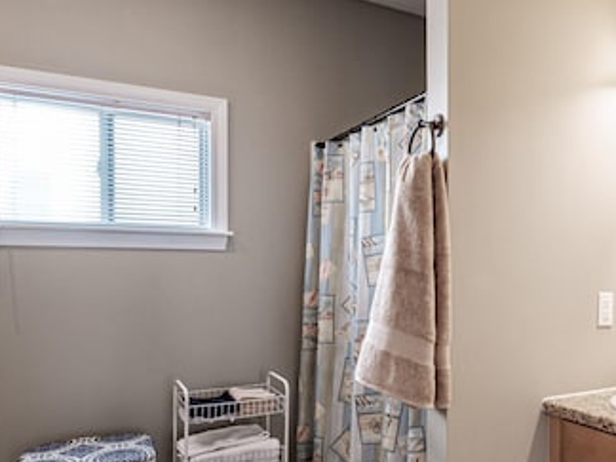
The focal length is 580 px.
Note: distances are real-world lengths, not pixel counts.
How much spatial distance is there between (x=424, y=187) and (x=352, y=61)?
1.63 meters

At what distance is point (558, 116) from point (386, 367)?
97 centimetres

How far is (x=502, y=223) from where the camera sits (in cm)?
170

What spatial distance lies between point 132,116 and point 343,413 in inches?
62.8

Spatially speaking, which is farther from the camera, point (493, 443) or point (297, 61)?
point (297, 61)

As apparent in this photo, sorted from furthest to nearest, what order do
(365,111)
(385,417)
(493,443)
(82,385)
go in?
(365,111), (82,385), (385,417), (493,443)

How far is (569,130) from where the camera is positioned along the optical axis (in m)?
1.80

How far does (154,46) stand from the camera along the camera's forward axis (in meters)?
2.74

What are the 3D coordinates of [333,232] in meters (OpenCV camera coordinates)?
(0.13, 0.01, 2.64)

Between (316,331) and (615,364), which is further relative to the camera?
(316,331)

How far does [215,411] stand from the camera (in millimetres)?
2384

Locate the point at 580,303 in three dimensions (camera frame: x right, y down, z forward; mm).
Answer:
(911, 239, 1789)

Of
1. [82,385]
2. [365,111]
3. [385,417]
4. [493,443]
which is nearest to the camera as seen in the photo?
[493,443]

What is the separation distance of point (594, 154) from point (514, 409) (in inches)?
35.1

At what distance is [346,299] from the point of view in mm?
2538

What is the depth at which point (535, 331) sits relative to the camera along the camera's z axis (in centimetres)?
171

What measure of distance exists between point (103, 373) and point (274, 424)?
799 millimetres

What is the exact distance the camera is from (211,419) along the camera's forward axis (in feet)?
7.65

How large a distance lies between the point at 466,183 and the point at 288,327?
4.72 ft

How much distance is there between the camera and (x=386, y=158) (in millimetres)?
2247

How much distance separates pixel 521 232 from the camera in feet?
5.65

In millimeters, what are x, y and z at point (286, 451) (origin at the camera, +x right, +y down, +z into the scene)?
(-86, 933, 2401)

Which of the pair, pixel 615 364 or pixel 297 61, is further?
pixel 297 61
